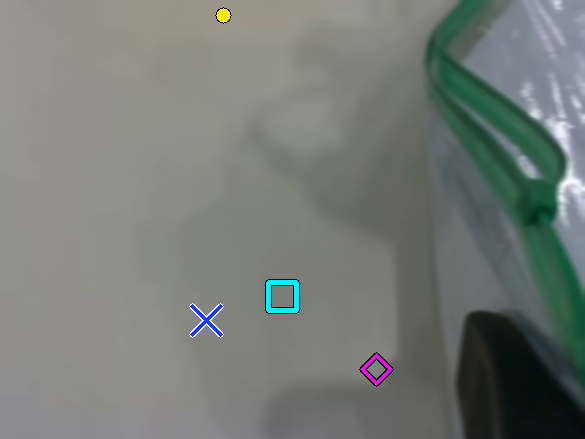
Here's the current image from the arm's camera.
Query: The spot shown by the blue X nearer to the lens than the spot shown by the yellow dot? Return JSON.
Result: {"estimate": true}
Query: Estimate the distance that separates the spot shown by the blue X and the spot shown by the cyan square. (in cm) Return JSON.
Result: {"estimate_cm": 3.7}
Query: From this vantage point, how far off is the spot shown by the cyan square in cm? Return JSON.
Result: {"estimate_cm": 25.7}
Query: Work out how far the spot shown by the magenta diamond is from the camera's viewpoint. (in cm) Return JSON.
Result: {"estimate_cm": 24.2}
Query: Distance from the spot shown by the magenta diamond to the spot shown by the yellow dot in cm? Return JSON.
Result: {"estimate_cm": 20.2}
